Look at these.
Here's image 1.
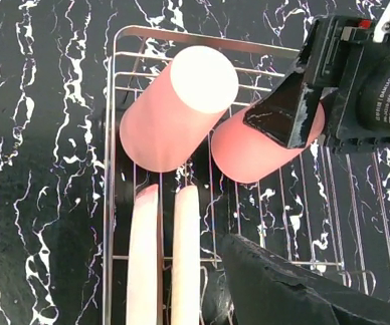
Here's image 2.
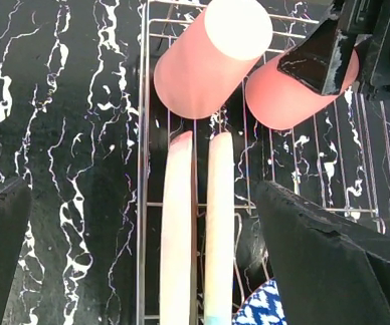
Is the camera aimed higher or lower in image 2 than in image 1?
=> lower
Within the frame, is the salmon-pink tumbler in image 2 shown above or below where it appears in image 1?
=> above
